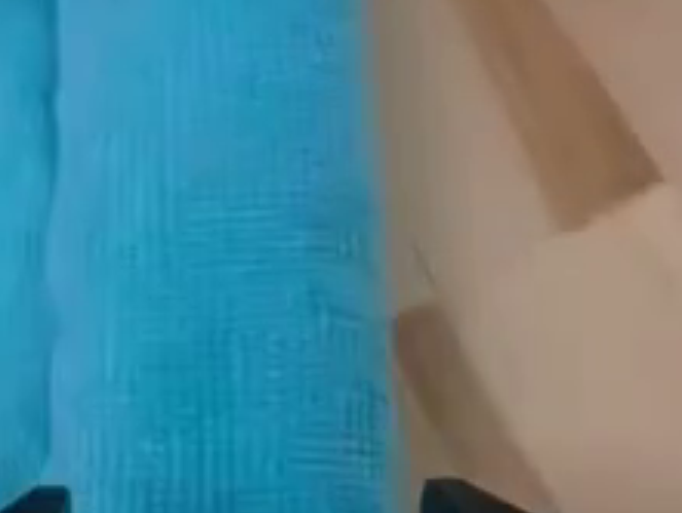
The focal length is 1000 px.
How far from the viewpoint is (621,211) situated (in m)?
0.156

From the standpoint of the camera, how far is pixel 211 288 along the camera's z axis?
0.464 ft

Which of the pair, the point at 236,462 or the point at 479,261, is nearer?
the point at 236,462

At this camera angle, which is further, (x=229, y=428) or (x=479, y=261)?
(x=479, y=261)

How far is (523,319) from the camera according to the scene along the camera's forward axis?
153 mm

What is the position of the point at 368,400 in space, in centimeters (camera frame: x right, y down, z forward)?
(0.3, 1.9, 13.7)

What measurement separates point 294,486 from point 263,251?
3.4 centimetres

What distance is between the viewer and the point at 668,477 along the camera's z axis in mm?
140

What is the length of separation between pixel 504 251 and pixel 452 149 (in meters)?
0.019

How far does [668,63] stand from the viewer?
0.163m

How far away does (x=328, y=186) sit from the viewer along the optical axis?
0.149m

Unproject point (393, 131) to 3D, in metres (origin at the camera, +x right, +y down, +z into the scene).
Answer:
(0.008, -0.020, 0.169)

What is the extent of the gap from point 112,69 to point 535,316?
0.076 metres

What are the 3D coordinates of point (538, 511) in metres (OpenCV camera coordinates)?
(0.027, 0.035, 0.142)

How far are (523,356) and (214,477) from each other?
49 mm

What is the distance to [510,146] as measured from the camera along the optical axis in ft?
0.536

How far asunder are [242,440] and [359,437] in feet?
0.051

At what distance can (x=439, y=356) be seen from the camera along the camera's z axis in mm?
153

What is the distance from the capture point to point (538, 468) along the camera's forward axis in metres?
0.144
